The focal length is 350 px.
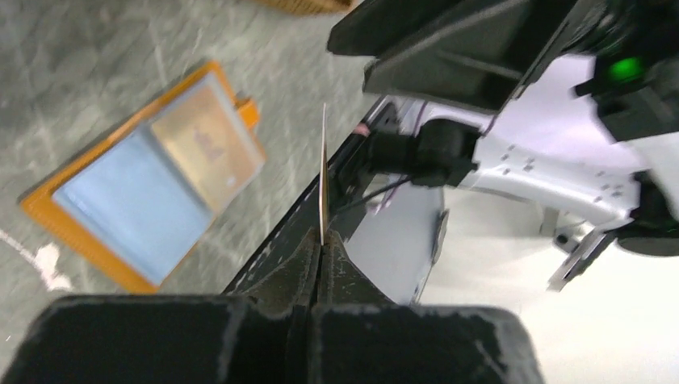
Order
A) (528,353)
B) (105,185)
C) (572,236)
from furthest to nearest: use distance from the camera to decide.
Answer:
(572,236) → (105,185) → (528,353)

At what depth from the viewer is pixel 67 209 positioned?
19.6 cm

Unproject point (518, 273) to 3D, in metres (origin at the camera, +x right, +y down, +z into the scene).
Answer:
(0.581, 0.263, 1.120)

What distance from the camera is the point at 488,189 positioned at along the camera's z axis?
449mm

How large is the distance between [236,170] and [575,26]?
0.246m

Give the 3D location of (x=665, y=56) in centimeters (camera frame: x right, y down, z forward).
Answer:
(20.4, -8.5, 21.7)

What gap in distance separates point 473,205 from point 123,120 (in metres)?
1.027

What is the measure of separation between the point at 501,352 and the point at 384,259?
2.081 ft

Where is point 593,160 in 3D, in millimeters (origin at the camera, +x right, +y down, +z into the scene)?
(482, -59, 656)

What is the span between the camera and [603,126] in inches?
10.14

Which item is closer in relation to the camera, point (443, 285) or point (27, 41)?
point (27, 41)

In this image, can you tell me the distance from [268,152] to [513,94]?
9.03 inches

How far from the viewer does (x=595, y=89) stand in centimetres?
24.3

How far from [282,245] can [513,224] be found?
90.2 centimetres

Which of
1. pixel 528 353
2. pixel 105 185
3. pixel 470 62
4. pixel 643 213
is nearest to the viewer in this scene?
pixel 528 353

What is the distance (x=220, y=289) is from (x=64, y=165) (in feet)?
0.536

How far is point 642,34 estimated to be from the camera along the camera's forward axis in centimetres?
22.3

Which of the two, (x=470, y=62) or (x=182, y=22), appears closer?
(x=470, y=62)

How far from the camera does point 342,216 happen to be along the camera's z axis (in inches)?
18.94

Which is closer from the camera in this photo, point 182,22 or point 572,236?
point 182,22

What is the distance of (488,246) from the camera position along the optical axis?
1.133 m

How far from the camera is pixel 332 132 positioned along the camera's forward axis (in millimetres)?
437

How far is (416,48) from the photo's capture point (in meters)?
0.153
